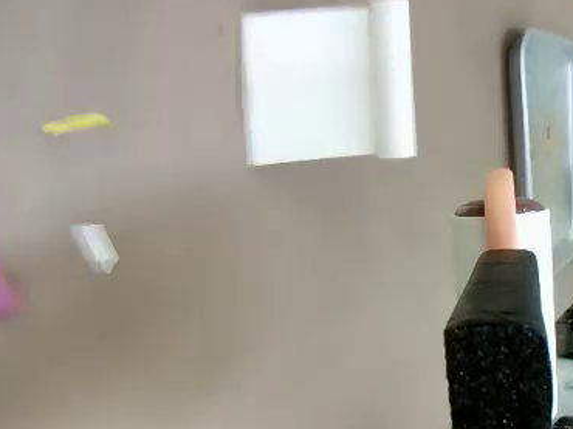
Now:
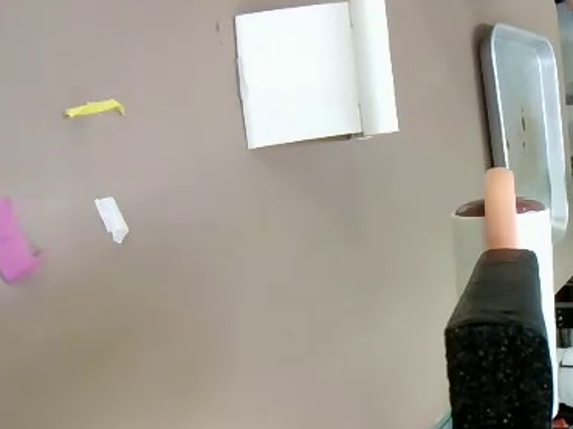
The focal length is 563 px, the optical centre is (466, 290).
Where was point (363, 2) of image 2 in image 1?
[385, 13]
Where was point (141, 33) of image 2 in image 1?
[135, 36]
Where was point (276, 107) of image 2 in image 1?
[282, 120]
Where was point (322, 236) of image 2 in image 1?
[328, 256]
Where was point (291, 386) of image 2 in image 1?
[288, 415]
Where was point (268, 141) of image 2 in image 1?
[273, 157]
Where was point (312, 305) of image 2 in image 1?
[313, 330]
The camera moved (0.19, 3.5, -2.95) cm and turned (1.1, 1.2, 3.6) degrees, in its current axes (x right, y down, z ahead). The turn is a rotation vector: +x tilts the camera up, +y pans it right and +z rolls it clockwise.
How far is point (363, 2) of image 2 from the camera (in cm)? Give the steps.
Match in image 1: (385, 13)
Lens distortion: too large to triangulate
Depth by eye ≈ 36.5 cm
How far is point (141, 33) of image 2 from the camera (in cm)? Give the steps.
Match in image 1: (135, 36)
Lens distortion: too large to triangulate
Depth by eye ≈ 28.8 cm
